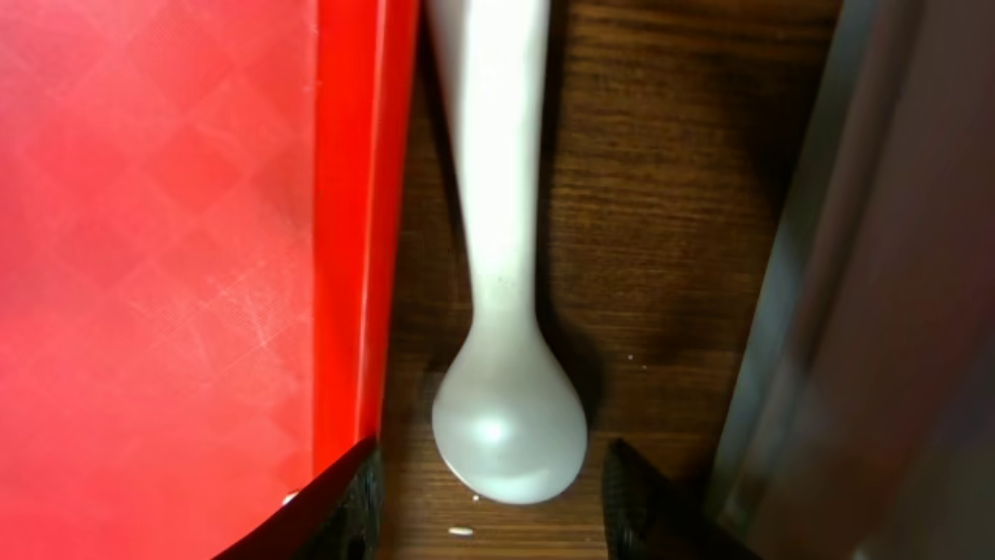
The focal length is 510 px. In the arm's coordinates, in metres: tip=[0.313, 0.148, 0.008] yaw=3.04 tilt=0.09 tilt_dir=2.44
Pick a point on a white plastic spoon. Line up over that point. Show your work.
White plastic spoon: at (509, 427)
Spot straight below the gripper: (488, 427)
Gap right in the picture ≈ 0.004 m
Gap up in the picture ≈ 0.000 m
Picture right, in the arm's axes = (cos(yaw), sin(yaw)) = (cos(3.04), sin(3.04)) = (-0.995, 0.101)
Picture up, in the arm's axes = (-sin(yaw), cos(yaw)) = (-0.101, -0.995)
Move = gap right × picture right + gap up × picture up = 0.004 × (-0.995, 0.101) + 0.000 × (-0.101, -0.995) = (-0.004, 0.000) m
Goal = tip + move = (0.313, 0.148) + (-0.004, 0.000) = (0.309, 0.148) m
Length of the move = √((-0.004)² + 0.000²) = 0.004 m
Lined up already (within 0.02 m)? 0.004 < 0.02, so yes
